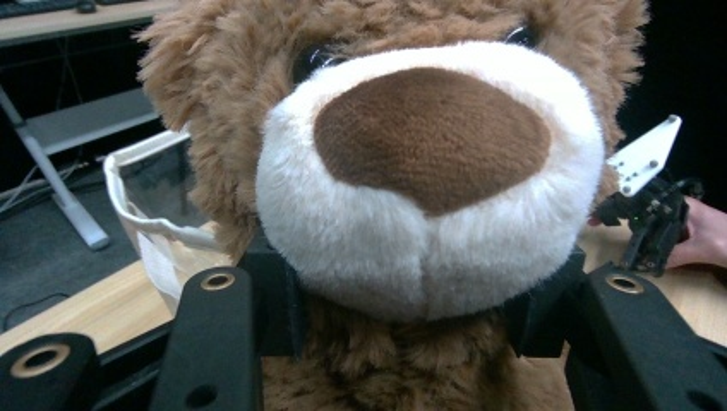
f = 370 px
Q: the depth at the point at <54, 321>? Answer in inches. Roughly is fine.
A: 16 inches
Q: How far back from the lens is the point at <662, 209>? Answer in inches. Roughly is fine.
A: 14 inches
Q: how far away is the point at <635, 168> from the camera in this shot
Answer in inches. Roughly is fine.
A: 14 inches
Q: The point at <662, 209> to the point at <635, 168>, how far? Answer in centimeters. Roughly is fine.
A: 5 centimeters
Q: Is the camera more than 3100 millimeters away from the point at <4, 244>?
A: No
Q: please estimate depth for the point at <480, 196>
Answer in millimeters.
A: 64 millimeters
